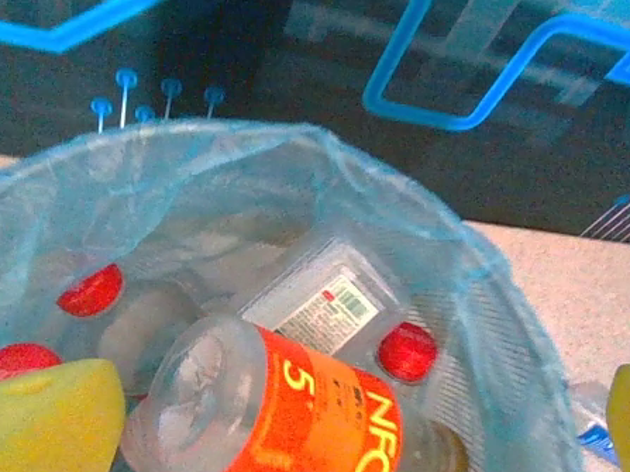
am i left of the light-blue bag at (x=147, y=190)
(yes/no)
no

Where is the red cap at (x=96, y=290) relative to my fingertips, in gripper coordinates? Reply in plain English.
Using the gripper's own axes, the move from the fingertips to the red cap at (x=96, y=290) is 4.8 in to the left, 3.2 in down and 5.1 in forward.

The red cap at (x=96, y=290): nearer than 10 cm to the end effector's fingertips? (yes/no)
no

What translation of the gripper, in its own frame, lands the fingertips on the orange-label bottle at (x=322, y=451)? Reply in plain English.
Measured from the fingertips in the end effector's frame, the orange-label bottle at (x=322, y=451) lies 0.6 in to the left, 3.8 in down and 2.4 in forward.

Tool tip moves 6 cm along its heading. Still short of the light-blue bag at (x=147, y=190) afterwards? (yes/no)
yes

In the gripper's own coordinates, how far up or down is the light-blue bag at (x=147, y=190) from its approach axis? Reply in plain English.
The up/down offset of the light-blue bag at (x=147, y=190) from the tool axis, in the gripper's frame, is 1.4 in down.

